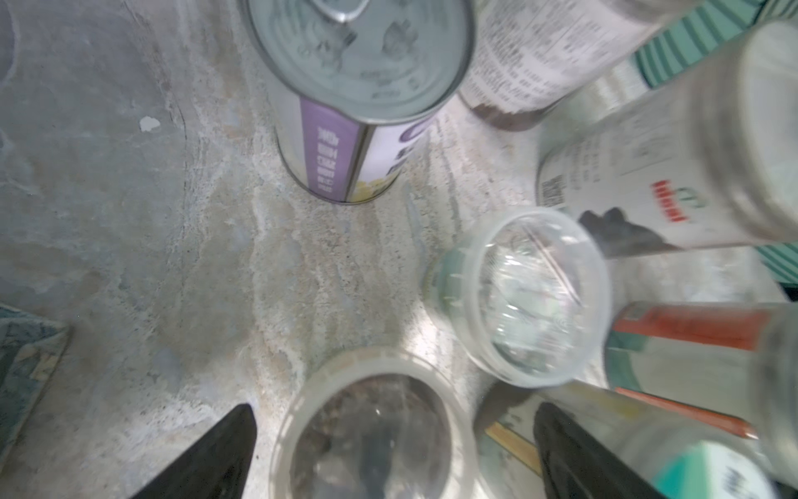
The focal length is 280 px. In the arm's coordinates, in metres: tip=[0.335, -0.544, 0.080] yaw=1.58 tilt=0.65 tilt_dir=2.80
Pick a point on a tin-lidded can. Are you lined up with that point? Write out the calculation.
Tin-lidded can: at (358, 100)
Spot straight below the gripper: (366, 369)
Offset right in the picture ≈ -0.017 m
Offset up in the picture ≈ 0.089 m
Picture right, in the arm's axes = (cos(yaw), sin(yaw)) = (cos(1.58), sin(1.58)) = (-0.009, 1.000)
Picture up, in the arm's axes = (-sin(yaw), cos(yaw)) = (-1.000, -0.009)
Move = offset right * picture right + offset up * picture up = -0.017 * (-0.009, 1.000) + 0.089 * (-1.000, -0.009) = (-0.089, -0.018) m
Goal = tip + move = (0.335, -0.544) + (-0.089, -0.018) = (0.246, -0.562) m
Length of the move = sqrt((-0.089)^2 + (-0.018)^2) = 0.091 m
Lined up (within 0.02 m)? 0.091 >= 0.02, so no
